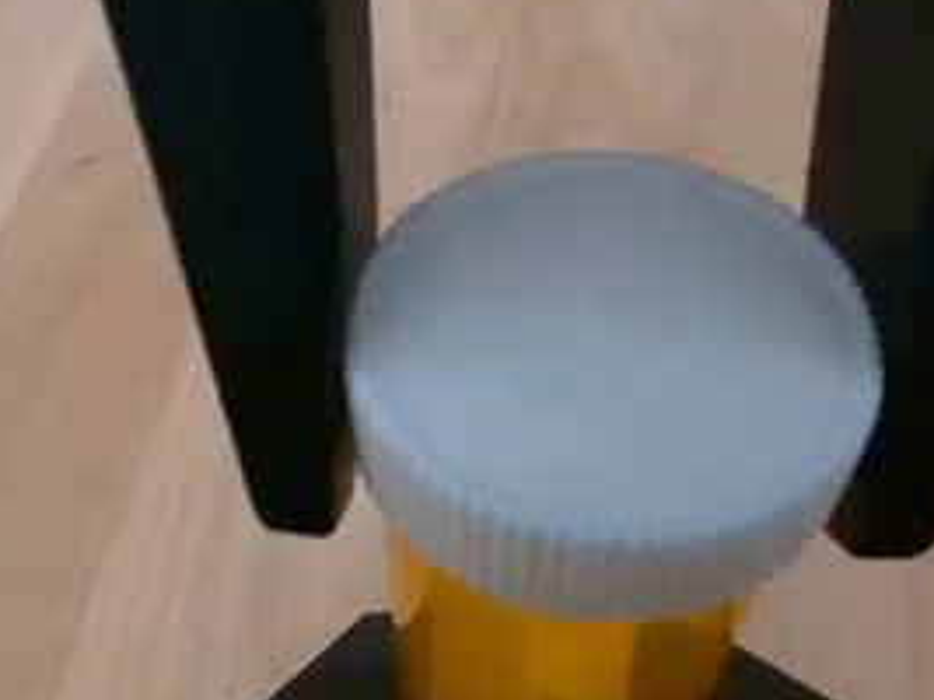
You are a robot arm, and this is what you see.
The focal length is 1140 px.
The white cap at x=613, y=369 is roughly one inch across.
